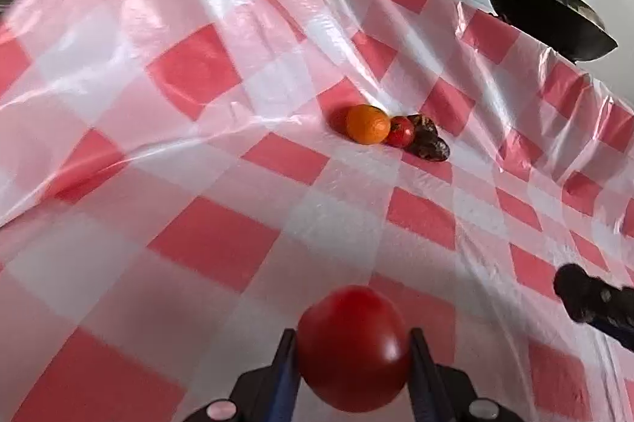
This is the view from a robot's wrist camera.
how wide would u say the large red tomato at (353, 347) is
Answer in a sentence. To fit around the large red tomato at (353, 347), the fingers should spread 3.3 centimeters.
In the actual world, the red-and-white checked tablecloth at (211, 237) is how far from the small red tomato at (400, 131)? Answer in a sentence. The distance of the red-and-white checked tablecloth from the small red tomato at (400, 131) is about 22.9 centimeters.
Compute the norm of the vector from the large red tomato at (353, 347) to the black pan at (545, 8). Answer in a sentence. The straight-line distance between the large red tomato at (353, 347) and the black pan is 67.7 centimeters.
